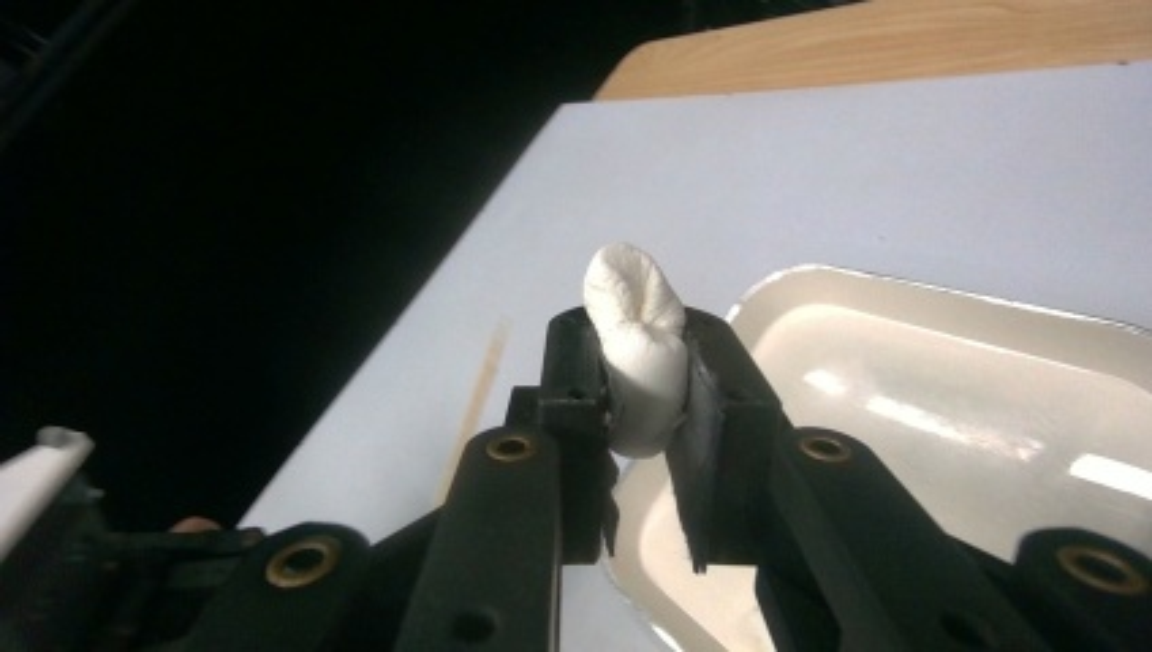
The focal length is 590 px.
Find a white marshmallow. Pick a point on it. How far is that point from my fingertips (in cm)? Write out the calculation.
Where the fingertips would meet: pixel (621, 360), depth ≈ 11.2 cm
White marshmallow: pixel (631, 308), depth ≈ 10.2 cm
Forward = object depth − fingertip depth = 10.2 − 11.2 = -1.0 cm
Right of the fingertips ≈ 0.1 cm
Down from the fingertips ≈ -0.9 cm
Distance = √(forward² + right² + down²) = √((-1.0)² + 0.1² + (-0.9)²) = 1.3 cm
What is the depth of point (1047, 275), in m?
0.201
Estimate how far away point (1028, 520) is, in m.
0.167
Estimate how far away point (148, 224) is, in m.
0.864
